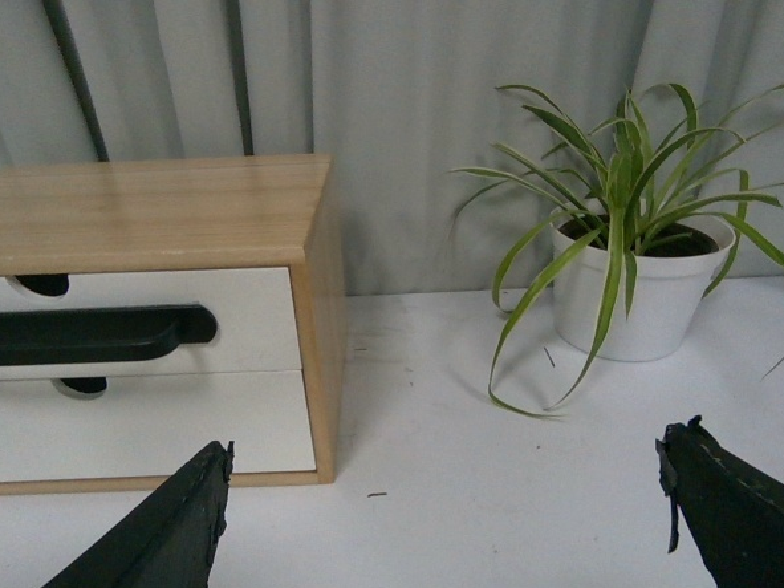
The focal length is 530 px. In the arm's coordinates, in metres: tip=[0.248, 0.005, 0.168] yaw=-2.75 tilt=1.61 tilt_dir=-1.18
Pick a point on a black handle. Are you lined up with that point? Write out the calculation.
Black handle: at (101, 335)
Spot straight below the gripper: below the picture
Offset right in the picture ≈ -0.183 m
Offset up in the picture ≈ 0.209 m
Picture right, in the arm's axes = (cos(yaw), sin(yaw)) = (cos(-2.75), sin(-2.75)) = (-0.924, -0.382)
Picture up, in the arm's axes = (-sin(yaw), cos(yaw)) = (0.382, -0.924)
Move = offset right · picture right + offset up · picture up = -0.183 · (-0.924, -0.382) + 0.209 · (0.382, -0.924) = (0.249, -0.123) m
Target = tip + move = (0.248, 0.005) + (0.249, -0.123) = (0.497, -0.118) m
Length of the move = √(0.249² + (-0.123)²) = 0.278 m
Lined up (within 0.02 m)? 0.278 ≥ 0.02, so no
